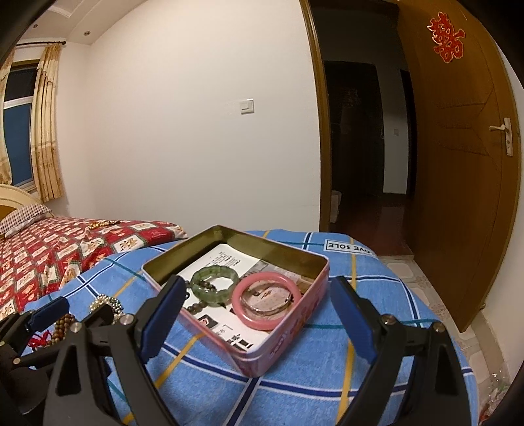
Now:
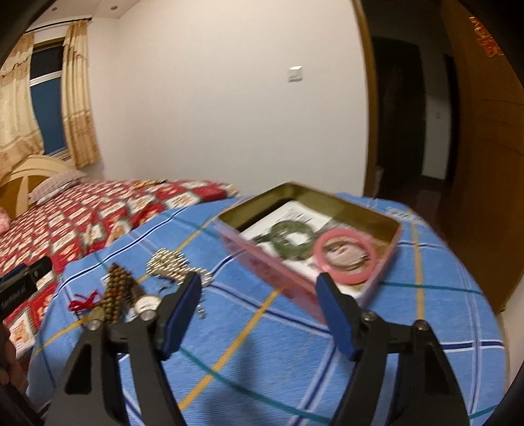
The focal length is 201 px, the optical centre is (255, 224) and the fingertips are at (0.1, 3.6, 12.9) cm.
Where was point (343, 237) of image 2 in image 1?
[268, 280]
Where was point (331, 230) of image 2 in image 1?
[256, 273]
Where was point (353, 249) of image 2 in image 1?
[279, 291]
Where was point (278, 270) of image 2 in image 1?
[187, 320]
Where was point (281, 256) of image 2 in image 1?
[202, 303]
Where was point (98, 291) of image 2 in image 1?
[49, 331]
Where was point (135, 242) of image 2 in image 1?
[81, 287]
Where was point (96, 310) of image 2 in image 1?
[48, 347]
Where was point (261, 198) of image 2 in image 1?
[192, 242]
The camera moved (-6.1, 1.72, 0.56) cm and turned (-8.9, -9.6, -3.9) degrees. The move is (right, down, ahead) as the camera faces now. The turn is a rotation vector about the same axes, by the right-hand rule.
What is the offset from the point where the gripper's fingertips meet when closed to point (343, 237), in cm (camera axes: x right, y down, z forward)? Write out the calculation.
Match in image 1: (268, 280)
Lens distortion: too large to triangulate
Depth ≈ 26.2 cm
Right of the camera ≈ 12.1 cm
Down from the camera ≈ 1.9 cm
From the fingertips = (right, down, depth) - fingertips = (12.1, 1.9, 26.2) - (0.1, 3.6, 12.9) = (12.0, -1.7, 13.3) cm
Between the fingers? no
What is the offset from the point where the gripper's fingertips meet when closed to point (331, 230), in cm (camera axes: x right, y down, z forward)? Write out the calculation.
Match in image 1: (256, 273)
Lens distortion: too large to triangulate
Depth ≈ 24.2 cm
Right of the camera ≈ 9.6 cm
Down from the camera ≈ 0.8 cm
From the fingertips = (right, down, depth) - fingertips = (9.6, 0.8, 24.2) - (0.1, 3.6, 12.9) = (9.5, -2.8, 11.3) cm
Between the fingers? no
